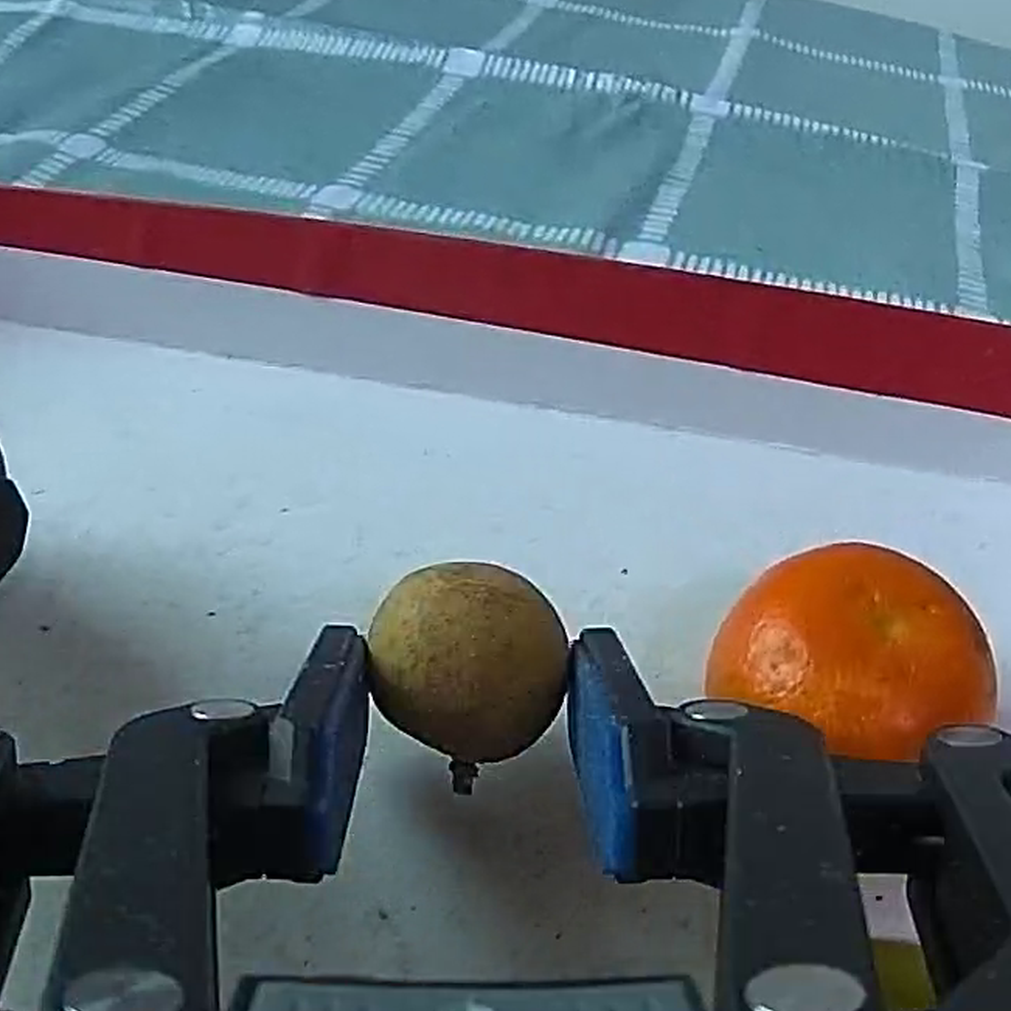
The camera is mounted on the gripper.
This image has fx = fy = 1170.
<question>If the dimpled orange mandarin at (845, 635) were dragged vertically to the bottom of the photo, would the bottom-left quarter contain it?</question>
<answer>No</answer>
<question>From the camera, which is not to the right of the other, the small tan round fruit at (465, 643) or the dimpled orange mandarin at (845, 635)?</question>
<answer>The small tan round fruit</answer>
